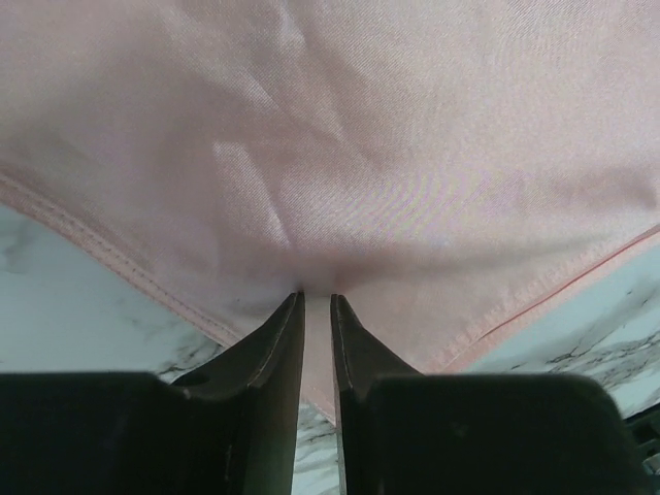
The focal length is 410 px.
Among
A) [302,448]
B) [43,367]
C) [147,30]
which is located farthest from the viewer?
[302,448]

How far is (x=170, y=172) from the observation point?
120mm

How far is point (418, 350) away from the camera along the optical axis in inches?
7.28

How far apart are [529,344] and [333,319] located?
5.15 inches

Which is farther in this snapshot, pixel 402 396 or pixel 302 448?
pixel 302 448

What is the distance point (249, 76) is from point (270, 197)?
36mm

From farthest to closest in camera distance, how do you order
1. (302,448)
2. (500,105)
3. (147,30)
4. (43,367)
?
1. (302,448)
2. (43,367)
3. (500,105)
4. (147,30)

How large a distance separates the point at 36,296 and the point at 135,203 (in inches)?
1.97

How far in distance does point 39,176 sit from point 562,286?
0.202 metres

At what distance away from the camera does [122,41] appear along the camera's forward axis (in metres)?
0.100

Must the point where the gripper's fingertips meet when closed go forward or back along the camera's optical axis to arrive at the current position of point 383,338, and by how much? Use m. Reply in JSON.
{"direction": "forward", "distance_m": 0.026}

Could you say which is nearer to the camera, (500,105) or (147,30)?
(147,30)

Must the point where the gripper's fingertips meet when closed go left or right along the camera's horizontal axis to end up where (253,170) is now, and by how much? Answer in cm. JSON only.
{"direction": "left", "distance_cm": 1.8}

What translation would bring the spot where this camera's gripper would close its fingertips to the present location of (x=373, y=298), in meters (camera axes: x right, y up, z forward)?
(0.023, 0.000, 0.012)

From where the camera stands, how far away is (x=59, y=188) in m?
0.116

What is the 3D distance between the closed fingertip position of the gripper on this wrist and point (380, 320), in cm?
3.4

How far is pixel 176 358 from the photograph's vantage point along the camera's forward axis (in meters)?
0.160

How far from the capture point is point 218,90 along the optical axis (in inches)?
4.34

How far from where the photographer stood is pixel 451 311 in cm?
17.5

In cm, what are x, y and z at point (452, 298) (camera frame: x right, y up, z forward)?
(5.0, -1.9, 17.0)

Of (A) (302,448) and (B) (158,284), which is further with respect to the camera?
(A) (302,448)

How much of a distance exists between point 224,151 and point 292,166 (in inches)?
0.82

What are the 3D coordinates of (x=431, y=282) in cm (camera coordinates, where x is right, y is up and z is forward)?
(3.9, -1.2, 16.1)

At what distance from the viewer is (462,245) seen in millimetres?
154

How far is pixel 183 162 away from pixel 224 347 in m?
0.076

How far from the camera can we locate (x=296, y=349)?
11.6cm

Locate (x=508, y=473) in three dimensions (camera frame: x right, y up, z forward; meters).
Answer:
(0.012, -0.016, 0.028)
